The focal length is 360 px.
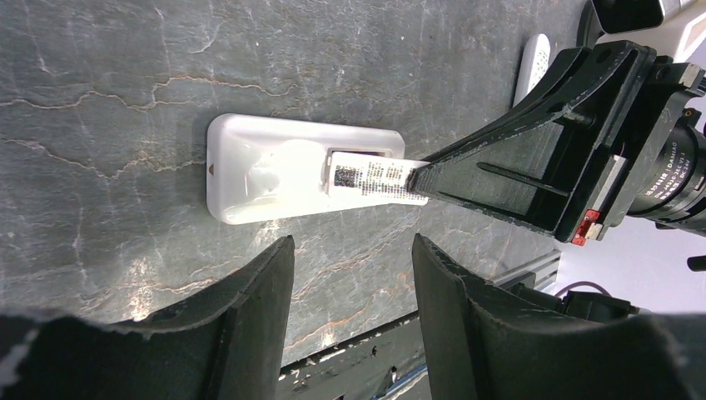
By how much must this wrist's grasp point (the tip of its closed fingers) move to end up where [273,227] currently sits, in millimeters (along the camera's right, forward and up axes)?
(-44, 47, 4)

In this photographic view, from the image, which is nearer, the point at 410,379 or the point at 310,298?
the point at 310,298

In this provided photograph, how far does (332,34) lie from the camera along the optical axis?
0.661 feet

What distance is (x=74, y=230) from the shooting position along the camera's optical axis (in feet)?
0.426

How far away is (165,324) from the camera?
65mm

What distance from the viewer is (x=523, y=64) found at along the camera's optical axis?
40.1 cm

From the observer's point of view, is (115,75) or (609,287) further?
(609,287)

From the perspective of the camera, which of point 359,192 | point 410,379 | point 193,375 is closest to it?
point 193,375

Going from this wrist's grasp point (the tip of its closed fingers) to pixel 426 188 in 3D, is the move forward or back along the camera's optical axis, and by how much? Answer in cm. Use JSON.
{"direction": "forward", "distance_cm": 4.0}

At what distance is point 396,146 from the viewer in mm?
231

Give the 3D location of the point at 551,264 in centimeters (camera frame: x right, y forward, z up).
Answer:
(39.1, 72.3, -13.1)

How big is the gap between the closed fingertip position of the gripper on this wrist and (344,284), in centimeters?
10.8

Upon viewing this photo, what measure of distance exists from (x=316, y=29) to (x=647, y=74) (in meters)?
0.166

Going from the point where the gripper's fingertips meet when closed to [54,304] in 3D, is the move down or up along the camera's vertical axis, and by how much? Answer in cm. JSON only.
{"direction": "down", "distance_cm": 1.9}

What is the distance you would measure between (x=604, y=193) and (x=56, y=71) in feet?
0.773

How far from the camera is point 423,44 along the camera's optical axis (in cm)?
26.7

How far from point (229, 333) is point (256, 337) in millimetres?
20

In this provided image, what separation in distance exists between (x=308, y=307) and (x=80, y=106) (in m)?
0.159

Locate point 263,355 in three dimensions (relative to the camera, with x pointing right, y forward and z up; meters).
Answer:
(-0.026, 0.097, -0.042)

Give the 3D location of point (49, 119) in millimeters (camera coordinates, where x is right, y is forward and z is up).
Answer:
(-104, 119, 27)

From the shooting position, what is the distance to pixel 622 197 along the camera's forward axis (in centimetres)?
17.7

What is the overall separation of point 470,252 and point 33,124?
382mm

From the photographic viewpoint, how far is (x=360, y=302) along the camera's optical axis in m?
0.268

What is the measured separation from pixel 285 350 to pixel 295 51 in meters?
0.173

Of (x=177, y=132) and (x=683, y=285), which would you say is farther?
(x=683, y=285)

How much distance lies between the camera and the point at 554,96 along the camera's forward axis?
0.187m

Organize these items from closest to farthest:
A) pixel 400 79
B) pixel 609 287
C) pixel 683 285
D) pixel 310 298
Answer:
pixel 310 298 → pixel 400 79 → pixel 683 285 → pixel 609 287
